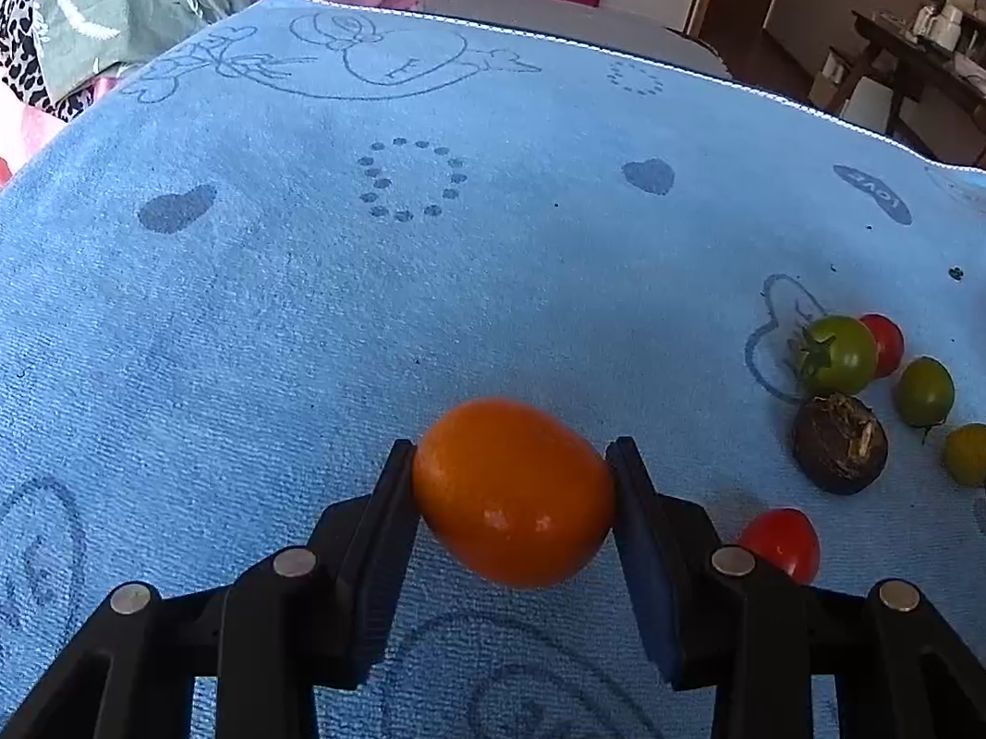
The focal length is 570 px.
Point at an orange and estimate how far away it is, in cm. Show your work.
Location: (511, 489)
Opposite edges: (426, 433), (595, 552)
Size in the image = √((595 − 426)² + (552 − 433)²) = 207 px
True size ≈ 3.8 cm
Depth = focal length × true size ÷ size in the image = 570 × 3.8 ÷ 207 = 10.5 cm
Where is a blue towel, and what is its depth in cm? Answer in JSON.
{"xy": [332, 226], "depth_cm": 21.9}
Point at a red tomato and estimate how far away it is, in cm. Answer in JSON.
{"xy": [778, 535], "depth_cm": 13.7}
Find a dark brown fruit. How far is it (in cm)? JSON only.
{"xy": [840, 442], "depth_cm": 16.5}
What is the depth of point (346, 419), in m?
0.159
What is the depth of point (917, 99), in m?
2.178
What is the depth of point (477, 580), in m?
0.134
